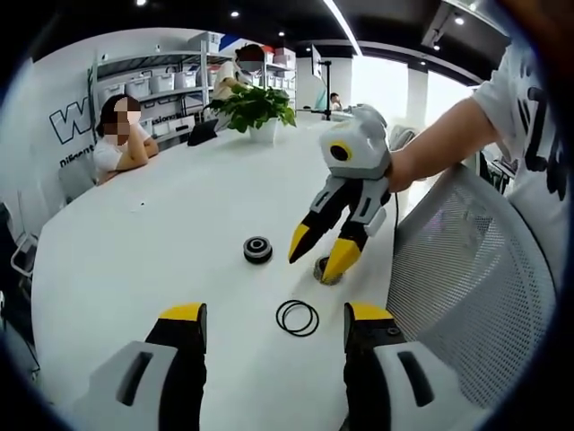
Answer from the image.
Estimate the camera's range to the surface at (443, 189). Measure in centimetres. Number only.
24.6
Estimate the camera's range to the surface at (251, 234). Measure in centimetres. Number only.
32.7
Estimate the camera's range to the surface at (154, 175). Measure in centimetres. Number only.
59.5
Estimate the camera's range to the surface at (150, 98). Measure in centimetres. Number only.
134.1
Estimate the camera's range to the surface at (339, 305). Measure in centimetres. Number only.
21.6
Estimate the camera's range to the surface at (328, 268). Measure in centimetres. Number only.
18.0
